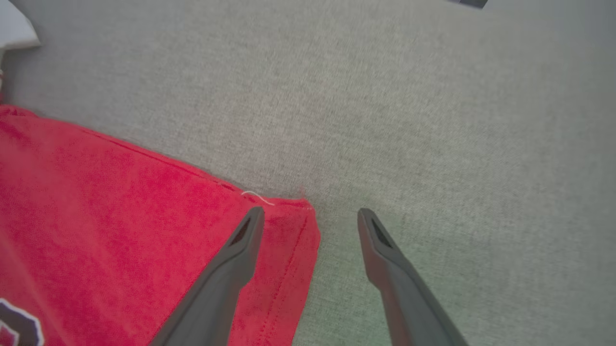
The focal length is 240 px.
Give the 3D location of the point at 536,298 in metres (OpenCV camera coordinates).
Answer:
(0.138, 0.076, 0.137)

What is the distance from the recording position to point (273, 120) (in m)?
0.163

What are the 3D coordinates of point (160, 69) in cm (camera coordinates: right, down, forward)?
(-11.1, -7.8, 17.6)

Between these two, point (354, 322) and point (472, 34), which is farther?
point (472, 34)

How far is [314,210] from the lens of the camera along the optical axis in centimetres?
14.6

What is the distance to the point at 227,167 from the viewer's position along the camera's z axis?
15.4cm

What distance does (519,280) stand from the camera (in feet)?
0.456

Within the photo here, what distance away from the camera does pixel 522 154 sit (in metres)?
0.161

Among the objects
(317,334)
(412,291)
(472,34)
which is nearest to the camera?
(412,291)

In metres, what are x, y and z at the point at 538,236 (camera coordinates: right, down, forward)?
(0.146, 0.040, 0.146)

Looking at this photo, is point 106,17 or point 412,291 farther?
point 106,17

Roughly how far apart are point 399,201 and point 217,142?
12.4 centimetres

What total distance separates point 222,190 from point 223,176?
0.039ft

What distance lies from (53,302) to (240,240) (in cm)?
13.6

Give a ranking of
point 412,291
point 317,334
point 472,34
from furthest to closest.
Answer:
point 472,34 > point 317,334 > point 412,291

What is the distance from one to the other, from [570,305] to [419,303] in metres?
0.154

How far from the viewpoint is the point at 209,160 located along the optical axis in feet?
0.510

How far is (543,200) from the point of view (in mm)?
152

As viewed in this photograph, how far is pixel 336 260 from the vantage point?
14.2 cm

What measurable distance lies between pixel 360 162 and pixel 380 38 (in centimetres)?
10.9

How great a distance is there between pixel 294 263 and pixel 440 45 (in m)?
0.200

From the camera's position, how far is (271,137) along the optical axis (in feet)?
0.525
